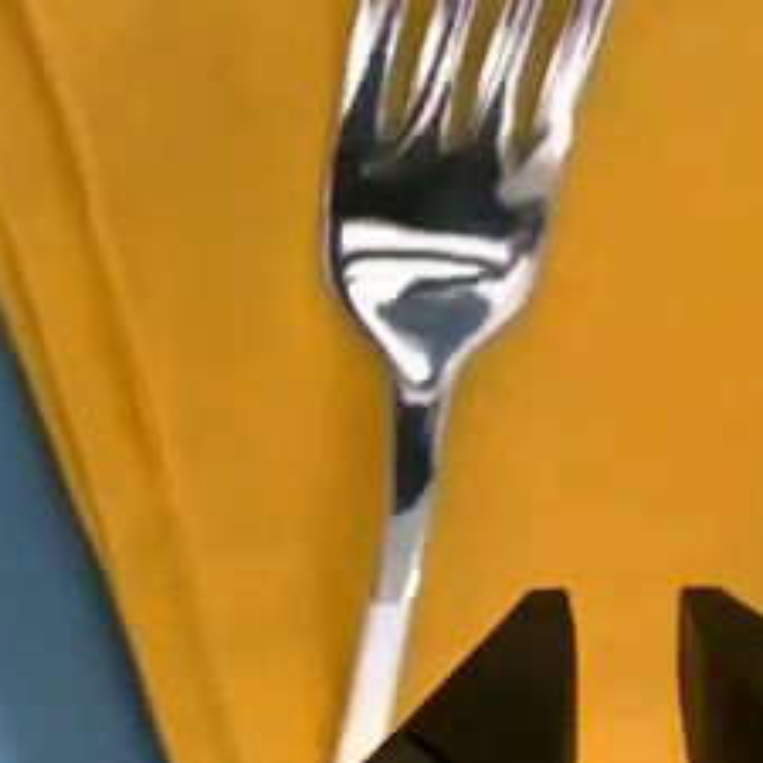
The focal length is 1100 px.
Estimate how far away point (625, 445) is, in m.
0.149
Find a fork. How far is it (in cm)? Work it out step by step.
Location: (442, 184)
Edge pixels: (328, 242), (522, 302)
Apparent size = sqrt((522 - 328)^2 + (302 - 242)^2) = 203 px
Real size: about 2.4 cm
Distance from the camera = focal length * real size / apparent size = 1100 * 2.4 / 203 = 13.0 cm
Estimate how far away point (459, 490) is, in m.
0.146
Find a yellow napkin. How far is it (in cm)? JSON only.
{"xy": [720, 415], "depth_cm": 15.0}
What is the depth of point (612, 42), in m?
0.127
